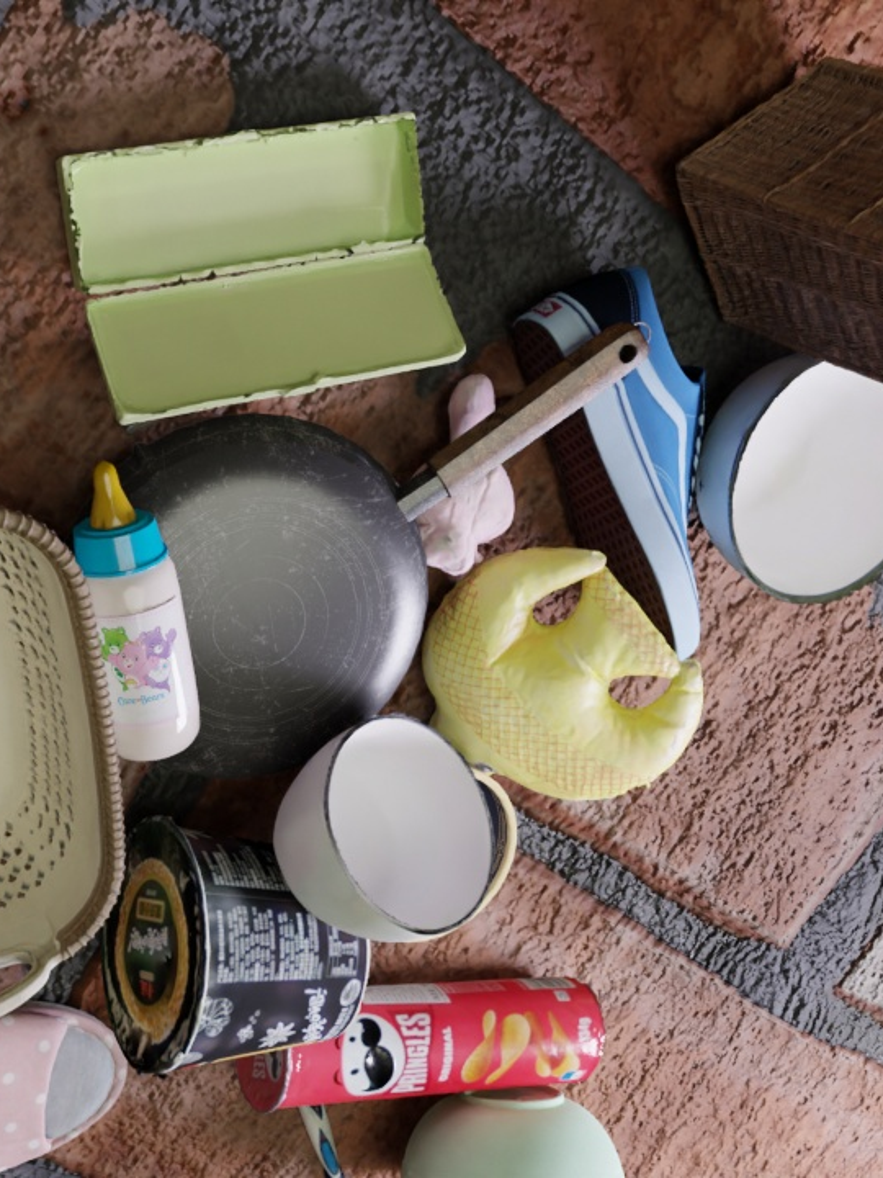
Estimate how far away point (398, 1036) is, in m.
0.90
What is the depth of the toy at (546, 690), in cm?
87.3
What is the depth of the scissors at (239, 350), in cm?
77.6
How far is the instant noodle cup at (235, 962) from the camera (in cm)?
82.2
